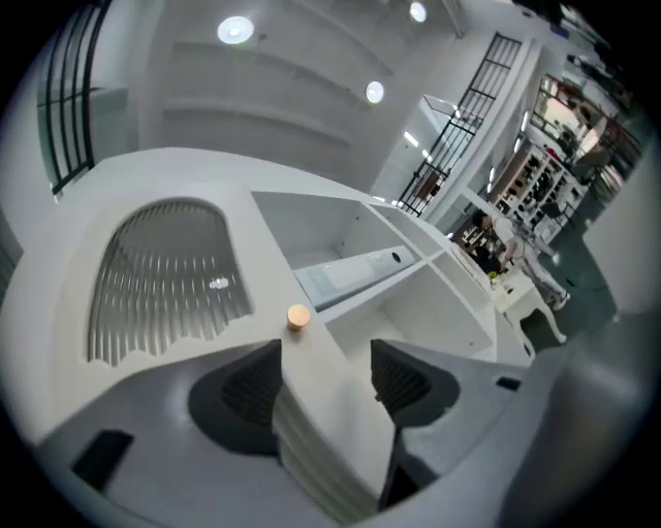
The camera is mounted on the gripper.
camera to the small round knob located at (298, 316) distance pls
Answer:
129 millimetres
Looking at this photo, what's the depth of the surface at (345, 257)?
Answer:
654 millimetres
Which sits further from the lens, the surface at (308, 144) or the surface at (396, 173)?
Answer:
The surface at (396, 173)
is the surface at (315, 255) nearer to camera compared to the surface at (283, 209)
Write 1 for yes and 0 for no.
Answer:
0
Between the surface at (283, 209) and the small round knob located at (298, 316), what's the distance?
Answer:
343 millimetres
How far from the surface at (200, 238) is the surface at (315, 255)?
Answer:
448 millimetres
If I'm looking through this camera, how far away is the surface at (200, 238)?
Answer:
169 millimetres
